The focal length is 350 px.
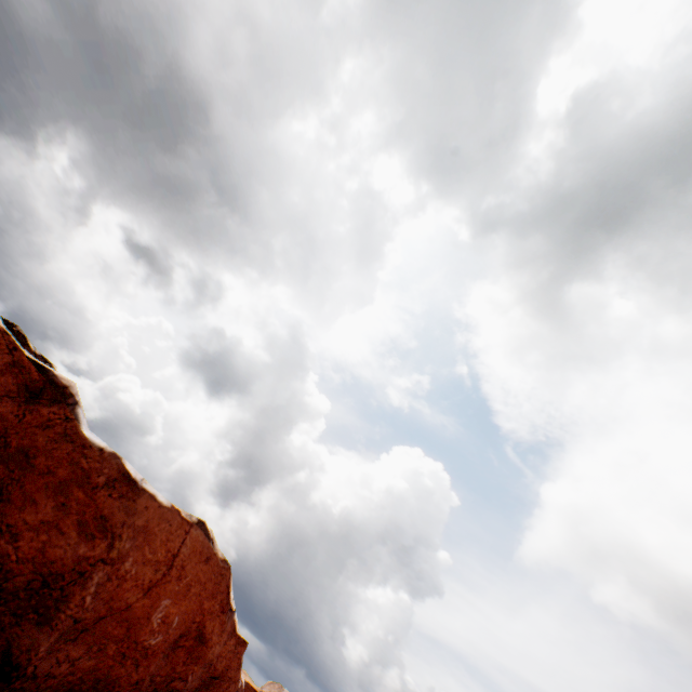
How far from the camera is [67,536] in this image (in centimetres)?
1266

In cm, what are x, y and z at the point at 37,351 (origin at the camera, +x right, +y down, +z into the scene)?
(-4536, 87, 5084)

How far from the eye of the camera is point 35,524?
1231cm

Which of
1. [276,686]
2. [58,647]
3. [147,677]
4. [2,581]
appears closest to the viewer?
[2,581]

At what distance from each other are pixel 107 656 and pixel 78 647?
167 centimetres

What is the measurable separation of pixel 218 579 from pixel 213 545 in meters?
1.93

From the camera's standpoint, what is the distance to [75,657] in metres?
13.7

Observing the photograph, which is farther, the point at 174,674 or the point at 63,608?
the point at 174,674

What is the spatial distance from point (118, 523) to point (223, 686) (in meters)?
18.2

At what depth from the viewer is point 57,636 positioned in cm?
1275

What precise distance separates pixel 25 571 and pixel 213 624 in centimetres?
1084

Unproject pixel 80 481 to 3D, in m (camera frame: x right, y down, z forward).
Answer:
(-9.91, 5.06, 12.91)

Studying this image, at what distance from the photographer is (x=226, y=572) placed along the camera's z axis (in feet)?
62.4

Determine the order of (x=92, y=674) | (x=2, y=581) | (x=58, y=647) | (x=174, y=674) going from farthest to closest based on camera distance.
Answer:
1. (x=174, y=674)
2. (x=92, y=674)
3. (x=58, y=647)
4. (x=2, y=581)

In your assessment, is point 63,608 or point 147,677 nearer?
point 63,608

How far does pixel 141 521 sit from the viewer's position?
551 inches

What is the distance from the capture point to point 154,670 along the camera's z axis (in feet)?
54.8

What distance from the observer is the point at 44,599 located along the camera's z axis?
12586 millimetres

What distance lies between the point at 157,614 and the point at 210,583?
279 cm

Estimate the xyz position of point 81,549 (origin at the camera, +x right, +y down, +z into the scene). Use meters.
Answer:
(-9.77, 7.53, 12.79)

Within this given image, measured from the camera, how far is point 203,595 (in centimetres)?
1777

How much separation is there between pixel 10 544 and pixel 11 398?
504cm

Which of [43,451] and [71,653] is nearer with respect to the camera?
[43,451]
